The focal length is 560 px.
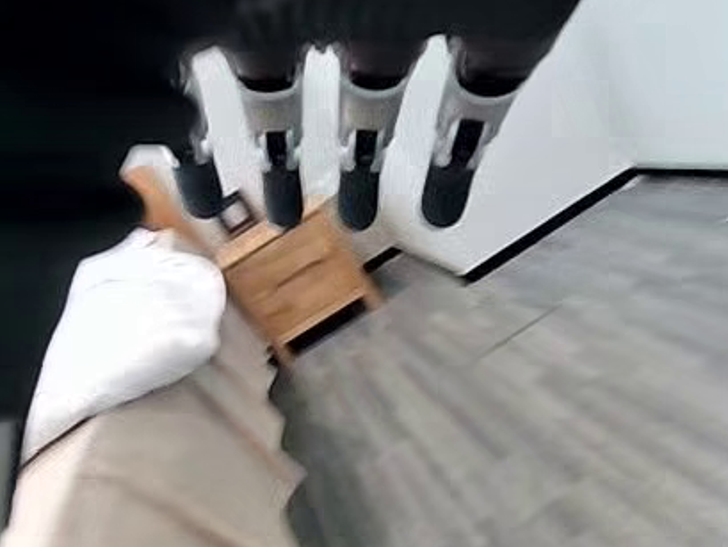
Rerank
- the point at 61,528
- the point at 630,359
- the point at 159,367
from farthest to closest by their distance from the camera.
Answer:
the point at 630,359
the point at 159,367
the point at 61,528

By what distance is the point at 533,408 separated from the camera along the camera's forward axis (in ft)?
3.500

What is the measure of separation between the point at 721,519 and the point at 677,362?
0.339 metres

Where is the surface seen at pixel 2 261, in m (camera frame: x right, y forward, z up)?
(-0.035, 0.052, 0.001)

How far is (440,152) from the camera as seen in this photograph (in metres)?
0.148

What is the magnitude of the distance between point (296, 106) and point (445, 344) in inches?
52.64

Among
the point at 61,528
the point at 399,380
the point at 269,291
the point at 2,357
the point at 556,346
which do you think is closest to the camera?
the point at 2,357

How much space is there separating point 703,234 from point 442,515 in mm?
892

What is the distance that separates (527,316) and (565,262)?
0.827 ft

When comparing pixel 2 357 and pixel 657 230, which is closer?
pixel 2 357

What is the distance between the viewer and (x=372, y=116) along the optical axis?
15.3cm

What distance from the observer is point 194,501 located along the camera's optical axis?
47.7 centimetres

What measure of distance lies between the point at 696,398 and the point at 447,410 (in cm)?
43.5

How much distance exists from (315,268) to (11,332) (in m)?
1.771

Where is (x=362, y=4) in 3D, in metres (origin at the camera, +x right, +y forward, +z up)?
(-0.001, 0.079, 0.036)

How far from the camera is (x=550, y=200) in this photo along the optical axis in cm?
183.7

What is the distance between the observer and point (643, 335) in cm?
111.9

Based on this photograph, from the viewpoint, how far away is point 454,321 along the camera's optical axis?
1544mm

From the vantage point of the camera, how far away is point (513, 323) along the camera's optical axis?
1.389 meters

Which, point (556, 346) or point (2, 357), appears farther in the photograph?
point (556, 346)

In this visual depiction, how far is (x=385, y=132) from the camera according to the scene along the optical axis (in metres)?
0.165

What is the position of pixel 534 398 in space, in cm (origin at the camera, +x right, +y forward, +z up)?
(31.8, 109.3, -23.6)
